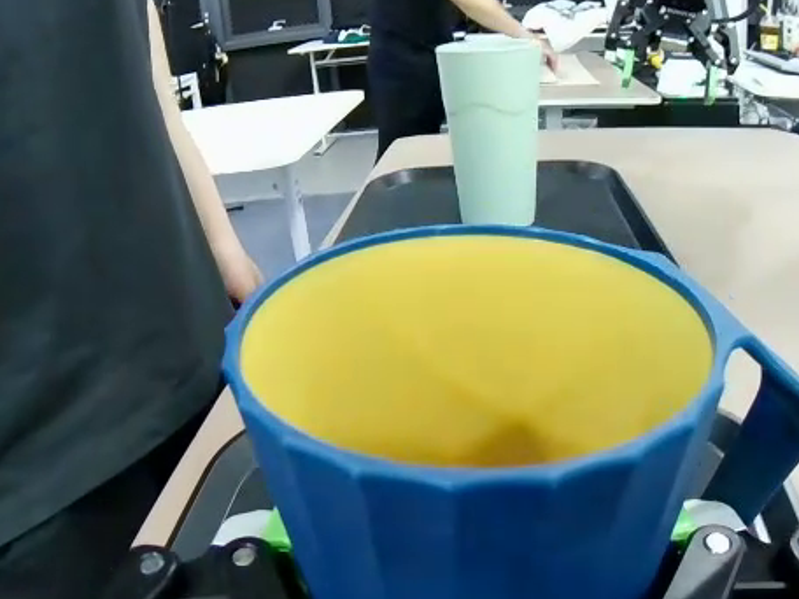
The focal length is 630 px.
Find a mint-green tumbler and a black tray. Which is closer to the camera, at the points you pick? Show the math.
Mint-green tumbler: at (486, 70), depth ≈ 47.4 cm
Black tray: at (587, 200), depth ≈ 59.5 cm
Depths: 47.4 < 59.5
Closer: mint-green tumbler
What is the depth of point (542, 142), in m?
0.81
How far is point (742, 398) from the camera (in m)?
0.32
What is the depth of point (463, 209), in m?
0.55
